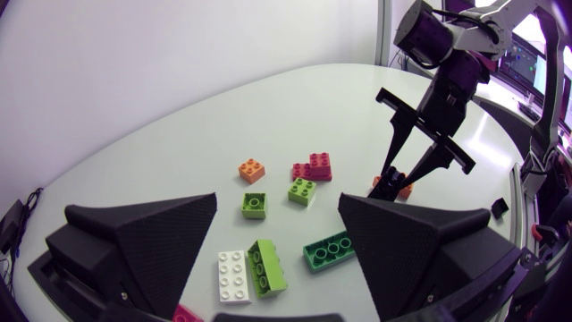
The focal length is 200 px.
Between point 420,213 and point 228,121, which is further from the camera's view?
point 228,121

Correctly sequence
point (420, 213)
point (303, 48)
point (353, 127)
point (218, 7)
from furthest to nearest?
point (303, 48) → point (218, 7) → point (353, 127) → point (420, 213)

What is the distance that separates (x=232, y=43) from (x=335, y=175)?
555 mm

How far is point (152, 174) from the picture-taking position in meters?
0.355

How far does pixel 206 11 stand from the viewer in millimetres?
504

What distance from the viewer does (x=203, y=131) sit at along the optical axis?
1.538 feet

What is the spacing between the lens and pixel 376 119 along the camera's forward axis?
46.1cm

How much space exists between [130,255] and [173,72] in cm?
62.6

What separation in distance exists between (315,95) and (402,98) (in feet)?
0.954

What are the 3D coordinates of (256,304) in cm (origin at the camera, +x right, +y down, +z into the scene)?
(-2.3, 17.5, 17.3)

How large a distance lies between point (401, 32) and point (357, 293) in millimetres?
298

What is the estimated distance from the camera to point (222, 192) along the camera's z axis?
31.3 cm

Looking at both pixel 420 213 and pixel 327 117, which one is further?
pixel 327 117

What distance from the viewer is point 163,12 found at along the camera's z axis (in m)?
0.421

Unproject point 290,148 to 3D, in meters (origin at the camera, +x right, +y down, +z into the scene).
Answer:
(0.028, 0.007, 0.392)

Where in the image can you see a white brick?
(233, 274)

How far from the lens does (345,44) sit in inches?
38.59

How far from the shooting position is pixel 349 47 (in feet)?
3.339
